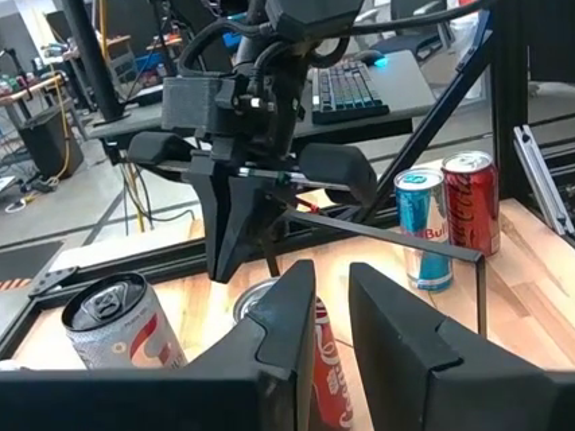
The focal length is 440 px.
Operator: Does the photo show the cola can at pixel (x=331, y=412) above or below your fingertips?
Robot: Below
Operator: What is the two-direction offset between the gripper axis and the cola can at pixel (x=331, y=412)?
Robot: Right by 2 cm; down by 18 cm
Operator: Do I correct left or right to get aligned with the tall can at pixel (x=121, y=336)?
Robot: Left
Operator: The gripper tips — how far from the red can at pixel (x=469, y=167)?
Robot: 42 cm
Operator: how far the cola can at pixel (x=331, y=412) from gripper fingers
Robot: 23 cm
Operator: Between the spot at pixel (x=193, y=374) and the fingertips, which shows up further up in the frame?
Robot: The fingertips
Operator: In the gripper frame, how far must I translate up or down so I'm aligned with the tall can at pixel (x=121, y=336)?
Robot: Down by 11 cm
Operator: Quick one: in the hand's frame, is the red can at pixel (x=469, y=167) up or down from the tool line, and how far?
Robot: Down by 7 cm
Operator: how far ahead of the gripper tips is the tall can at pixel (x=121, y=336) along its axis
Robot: 12 cm
